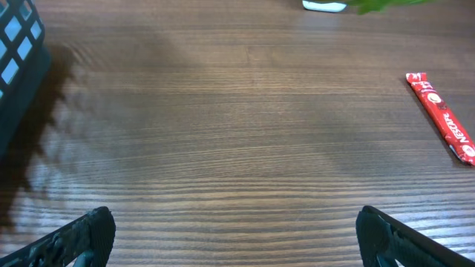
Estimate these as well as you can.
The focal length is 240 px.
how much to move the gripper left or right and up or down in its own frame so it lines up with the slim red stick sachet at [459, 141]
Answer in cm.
27.6 right / 6.7 down
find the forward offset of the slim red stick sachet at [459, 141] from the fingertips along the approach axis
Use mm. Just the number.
193
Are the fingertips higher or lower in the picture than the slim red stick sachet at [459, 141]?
lower
